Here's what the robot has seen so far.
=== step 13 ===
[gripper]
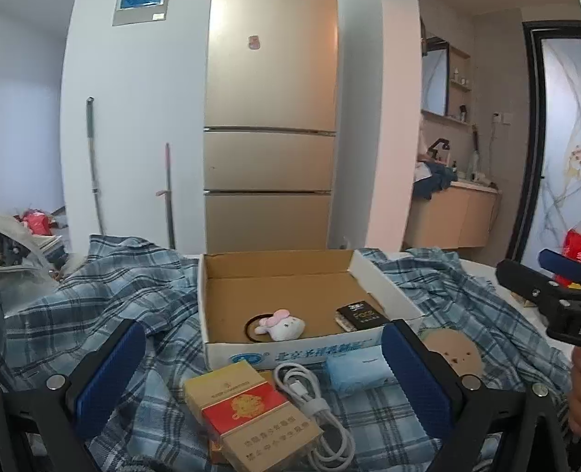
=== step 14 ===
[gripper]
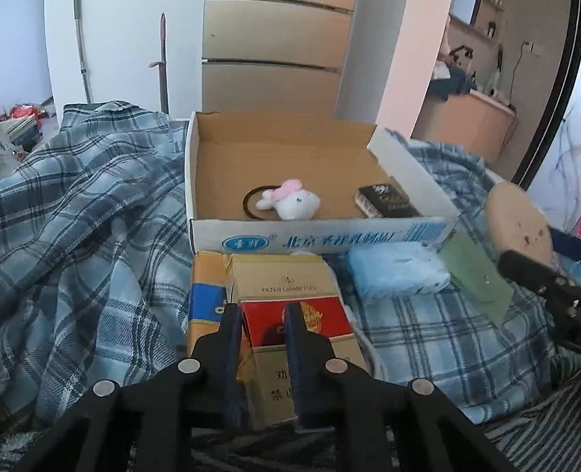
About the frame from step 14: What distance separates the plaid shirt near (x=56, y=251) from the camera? Estimated at 0.5 feet.
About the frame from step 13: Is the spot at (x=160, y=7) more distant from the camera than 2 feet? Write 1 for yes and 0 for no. 1
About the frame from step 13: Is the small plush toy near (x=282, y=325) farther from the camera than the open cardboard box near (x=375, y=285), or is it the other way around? The open cardboard box, I'd say.
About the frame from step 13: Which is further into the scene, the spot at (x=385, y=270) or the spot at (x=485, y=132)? The spot at (x=485, y=132) sits farther back.
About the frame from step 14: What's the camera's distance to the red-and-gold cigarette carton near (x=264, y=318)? It's 0.4 feet away.
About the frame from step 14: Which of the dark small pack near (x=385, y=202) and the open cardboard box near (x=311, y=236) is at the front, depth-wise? The open cardboard box is the nearer one.
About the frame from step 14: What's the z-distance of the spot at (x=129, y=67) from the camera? Roughly 3.7 feet from the viewpoint.
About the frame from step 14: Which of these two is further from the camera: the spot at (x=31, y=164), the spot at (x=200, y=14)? The spot at (x=200, y=14) is more distant.
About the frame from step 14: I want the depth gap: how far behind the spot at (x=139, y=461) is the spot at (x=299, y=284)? It's 0.4 feet farther away.
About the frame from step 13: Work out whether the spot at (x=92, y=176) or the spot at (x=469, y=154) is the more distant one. My answer is the spot at (x=469, y=154).
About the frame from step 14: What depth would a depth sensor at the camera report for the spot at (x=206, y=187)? Roughly 0.8 feet from the viewpoint.
